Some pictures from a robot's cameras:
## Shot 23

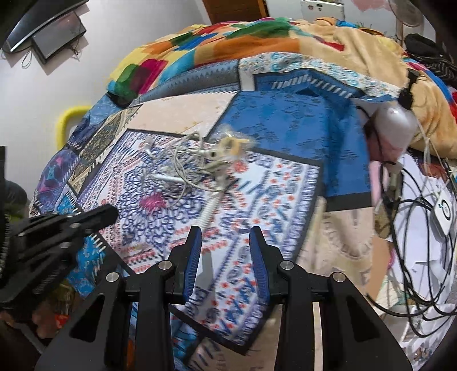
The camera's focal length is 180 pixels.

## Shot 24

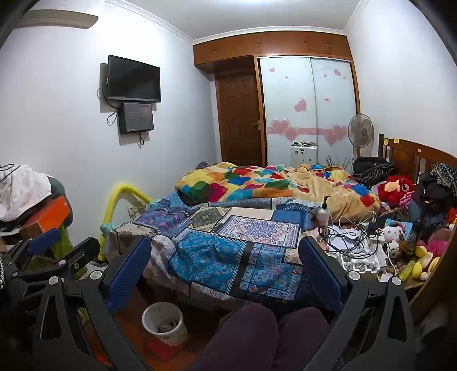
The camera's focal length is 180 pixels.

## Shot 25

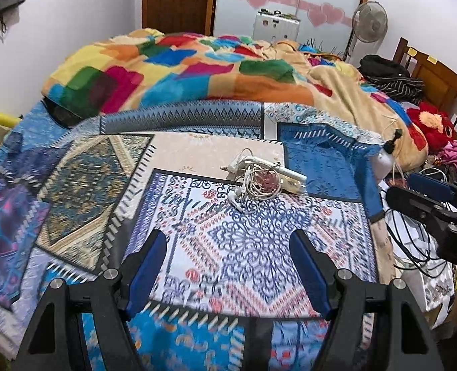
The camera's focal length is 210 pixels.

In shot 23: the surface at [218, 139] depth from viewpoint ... 19.6 cm
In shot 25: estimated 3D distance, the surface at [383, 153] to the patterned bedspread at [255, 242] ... 34.2 cm
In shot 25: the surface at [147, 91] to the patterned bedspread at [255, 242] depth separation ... 19.8 cm
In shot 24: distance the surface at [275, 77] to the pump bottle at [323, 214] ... 221.6 cm
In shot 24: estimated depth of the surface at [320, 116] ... 207.9 cm
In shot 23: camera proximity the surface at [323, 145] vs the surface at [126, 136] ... the surface at [323, 145]
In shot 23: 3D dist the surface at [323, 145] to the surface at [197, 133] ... 14.9 cm
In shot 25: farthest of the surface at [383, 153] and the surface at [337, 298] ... the surface at [383, 153]
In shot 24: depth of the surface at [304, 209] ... 82.5 cm
